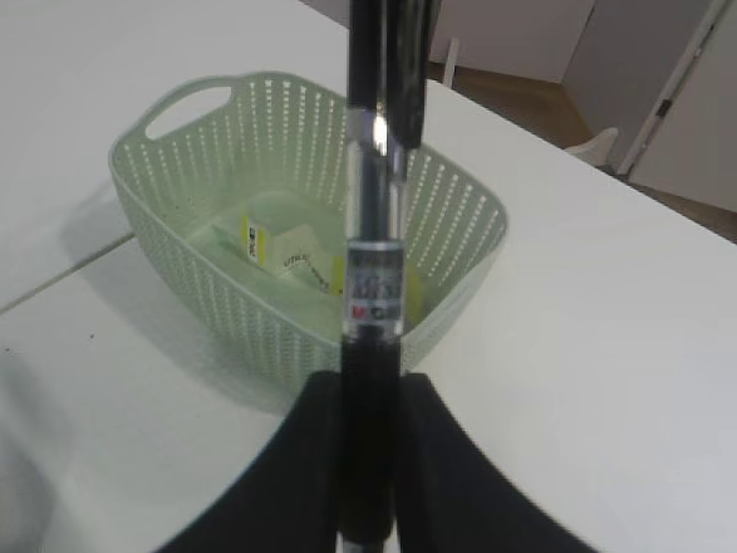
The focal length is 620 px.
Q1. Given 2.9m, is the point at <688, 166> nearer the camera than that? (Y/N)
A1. Y.

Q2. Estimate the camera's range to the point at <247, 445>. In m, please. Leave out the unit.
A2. 0.336

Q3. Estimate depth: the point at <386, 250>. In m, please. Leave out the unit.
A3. 0.107

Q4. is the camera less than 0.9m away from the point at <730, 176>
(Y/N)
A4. N.

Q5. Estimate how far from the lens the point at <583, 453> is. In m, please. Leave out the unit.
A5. 0.359

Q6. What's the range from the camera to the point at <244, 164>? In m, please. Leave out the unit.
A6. 0.432

